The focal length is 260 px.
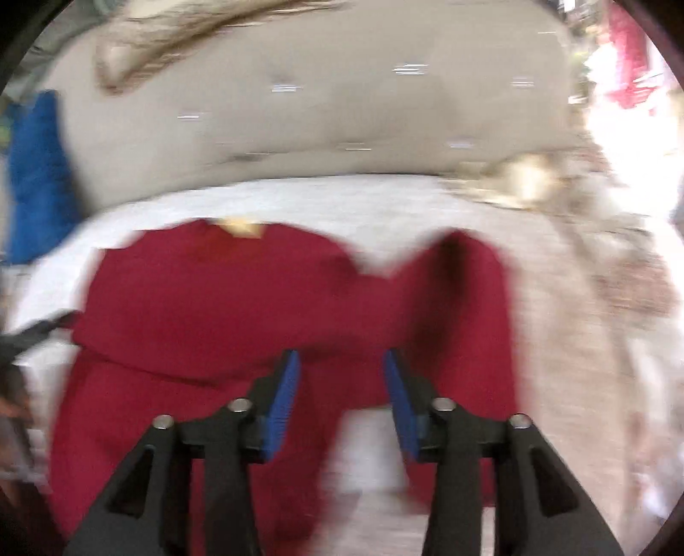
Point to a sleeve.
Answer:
(462, 300)

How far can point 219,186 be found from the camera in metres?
0.361

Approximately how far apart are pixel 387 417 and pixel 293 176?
335 mm

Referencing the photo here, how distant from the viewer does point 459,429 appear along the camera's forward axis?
0.063 m

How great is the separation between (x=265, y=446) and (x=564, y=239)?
1.290 ft

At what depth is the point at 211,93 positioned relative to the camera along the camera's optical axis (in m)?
0.256

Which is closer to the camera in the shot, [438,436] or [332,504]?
[438,436]

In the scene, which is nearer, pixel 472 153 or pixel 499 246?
pixel 499 246

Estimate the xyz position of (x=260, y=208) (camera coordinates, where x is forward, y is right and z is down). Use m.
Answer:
(0.304, -0.103, -0.098)

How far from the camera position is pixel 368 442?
145 mm

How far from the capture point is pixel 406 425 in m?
0.075

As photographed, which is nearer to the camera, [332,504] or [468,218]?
[332,504]

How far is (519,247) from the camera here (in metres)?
0.238

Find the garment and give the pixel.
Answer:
(240, 308)

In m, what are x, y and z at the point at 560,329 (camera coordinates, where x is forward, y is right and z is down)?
(0.176, 0.198, 0.039)

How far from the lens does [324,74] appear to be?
0.786 feet

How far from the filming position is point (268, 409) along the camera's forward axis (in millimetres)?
75

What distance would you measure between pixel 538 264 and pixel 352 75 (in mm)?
303

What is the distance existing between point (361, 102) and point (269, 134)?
129mm
